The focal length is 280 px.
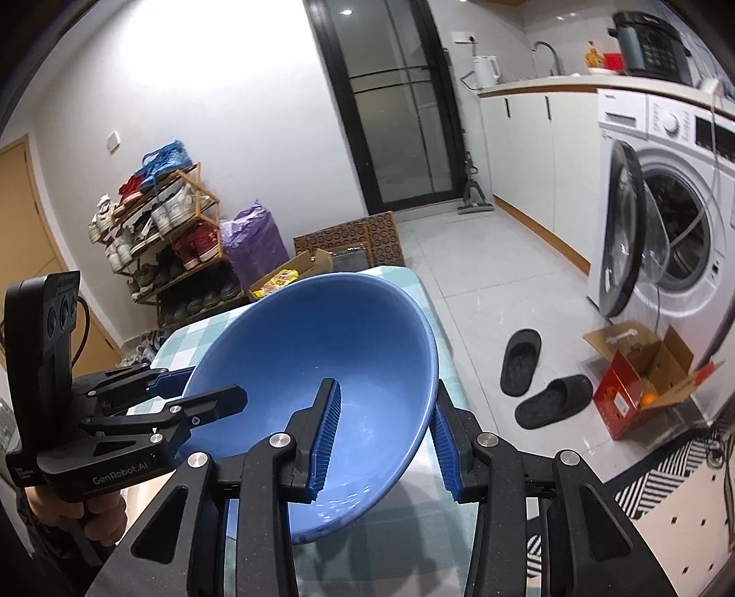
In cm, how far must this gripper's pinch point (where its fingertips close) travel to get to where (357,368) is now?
6.3

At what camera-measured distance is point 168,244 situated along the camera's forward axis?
1093mm

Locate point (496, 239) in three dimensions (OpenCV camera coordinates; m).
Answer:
(0.675, -0.463, 1.512)

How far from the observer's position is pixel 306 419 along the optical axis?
0.299 feet

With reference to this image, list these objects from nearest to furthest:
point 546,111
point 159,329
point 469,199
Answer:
point 546,111 < point 159,329 < point 469,199

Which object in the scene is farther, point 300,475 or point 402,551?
point 402,551

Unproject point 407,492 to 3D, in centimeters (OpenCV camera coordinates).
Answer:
(2.7, 17.7, 24.8)

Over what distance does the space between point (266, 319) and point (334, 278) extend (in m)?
0.063

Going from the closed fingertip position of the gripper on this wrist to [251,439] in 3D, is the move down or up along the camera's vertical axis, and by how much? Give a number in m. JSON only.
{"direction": "down", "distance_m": 0.052}

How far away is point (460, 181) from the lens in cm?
181.0

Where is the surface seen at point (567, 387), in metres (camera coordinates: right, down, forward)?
(0.532, 0.199, 0.660)

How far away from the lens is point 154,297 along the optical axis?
126.2cm

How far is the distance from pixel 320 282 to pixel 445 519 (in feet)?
0.799

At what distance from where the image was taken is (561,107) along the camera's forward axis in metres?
0.754

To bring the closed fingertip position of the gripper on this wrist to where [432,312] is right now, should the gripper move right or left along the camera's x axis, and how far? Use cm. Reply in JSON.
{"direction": "right", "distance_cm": 8.4}

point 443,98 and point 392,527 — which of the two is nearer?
point 392,527

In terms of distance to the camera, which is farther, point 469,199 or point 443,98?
point 469,199

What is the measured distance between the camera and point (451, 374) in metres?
0.355

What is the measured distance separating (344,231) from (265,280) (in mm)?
443

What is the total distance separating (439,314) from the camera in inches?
44.90

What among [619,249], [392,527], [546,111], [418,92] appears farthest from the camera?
[418,92]

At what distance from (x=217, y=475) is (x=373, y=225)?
130.6cm

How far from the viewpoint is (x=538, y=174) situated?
1.184 m

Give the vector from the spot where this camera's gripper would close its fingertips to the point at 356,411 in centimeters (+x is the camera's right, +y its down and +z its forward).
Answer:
(-1.7, 2.4, 4.8)

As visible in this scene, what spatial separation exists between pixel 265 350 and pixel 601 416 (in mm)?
891

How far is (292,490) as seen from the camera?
65 mm

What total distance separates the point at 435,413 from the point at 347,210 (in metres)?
1.298
